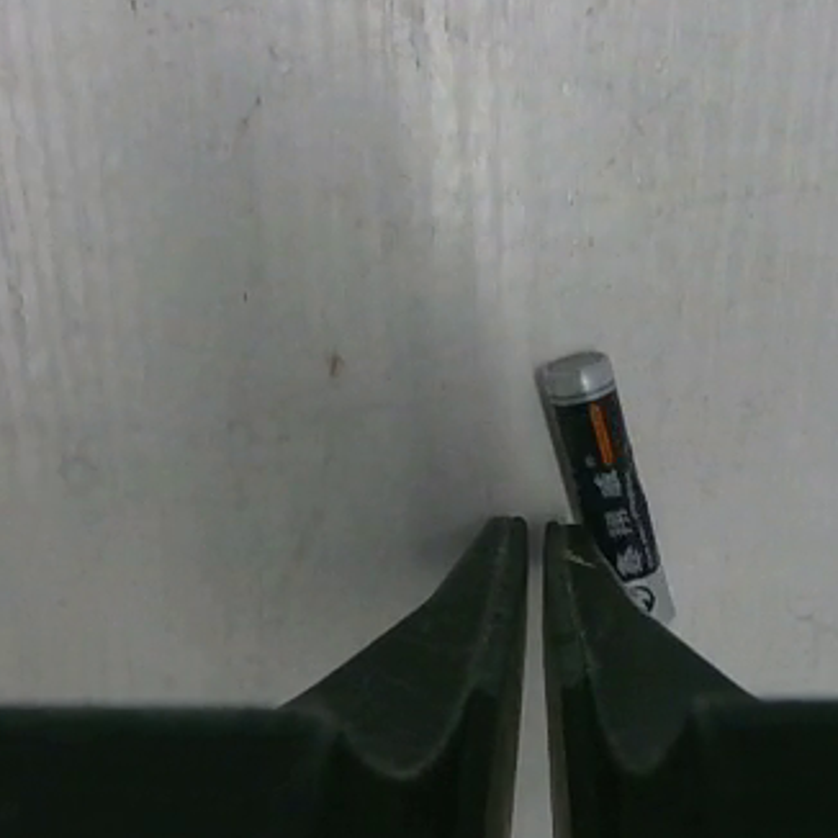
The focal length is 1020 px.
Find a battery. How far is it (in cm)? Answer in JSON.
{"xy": [574, 384], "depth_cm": 14.1}
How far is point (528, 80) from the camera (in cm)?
13.4
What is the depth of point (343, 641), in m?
0.148
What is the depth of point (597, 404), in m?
0.141
